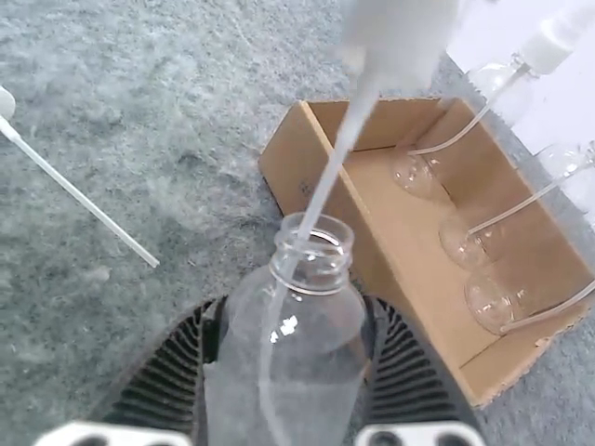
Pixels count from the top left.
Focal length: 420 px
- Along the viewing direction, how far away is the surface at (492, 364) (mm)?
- 217 mm
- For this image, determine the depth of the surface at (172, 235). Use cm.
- 20.2 cm
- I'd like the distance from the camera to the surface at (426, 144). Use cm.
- 31.7 cm
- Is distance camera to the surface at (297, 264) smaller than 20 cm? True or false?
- true
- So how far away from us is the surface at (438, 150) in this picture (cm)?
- 30.9 cm
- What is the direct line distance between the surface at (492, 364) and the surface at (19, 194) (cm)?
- 23.7 cm
